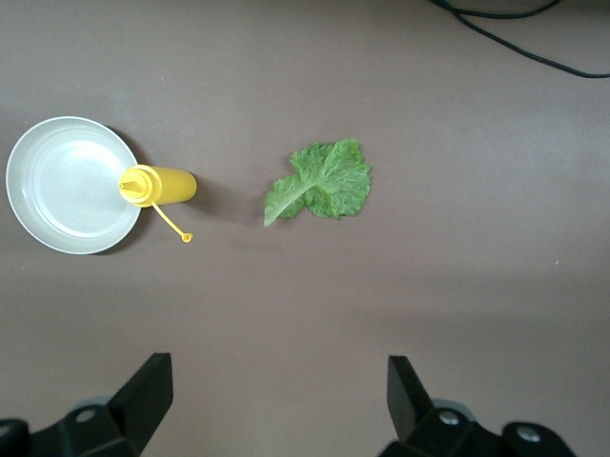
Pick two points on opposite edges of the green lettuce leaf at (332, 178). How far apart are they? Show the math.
Physical size ≈ 14.0 cm
Endpoints: (273, 185), (369, 175)
Apparent size = √((369 − 273)² + (185 − 175)²) = 97 px
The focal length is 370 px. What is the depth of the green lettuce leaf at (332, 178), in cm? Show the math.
Depth = focal length × physical size / apparent size = 370 × 14.0 / 97 = 53.4 cm
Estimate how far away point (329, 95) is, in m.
0.531
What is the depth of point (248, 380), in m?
0.593
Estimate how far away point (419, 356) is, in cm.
58.4
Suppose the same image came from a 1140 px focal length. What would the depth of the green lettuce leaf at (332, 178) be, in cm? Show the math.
Depth = focal length × physical size / apparent size = 1140 × 14.0 / 97 = 164.5 cm
